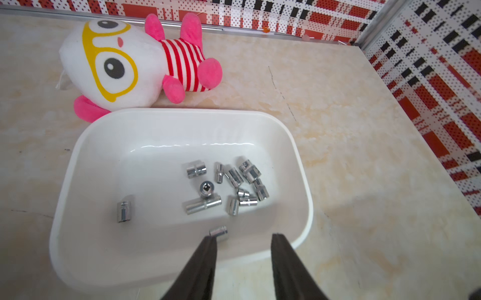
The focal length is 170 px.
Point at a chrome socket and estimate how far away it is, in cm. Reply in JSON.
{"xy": [233, 175], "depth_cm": 24.4}
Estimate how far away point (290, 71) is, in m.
0.41
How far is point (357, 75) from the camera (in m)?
0.47
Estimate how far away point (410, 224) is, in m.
0.30
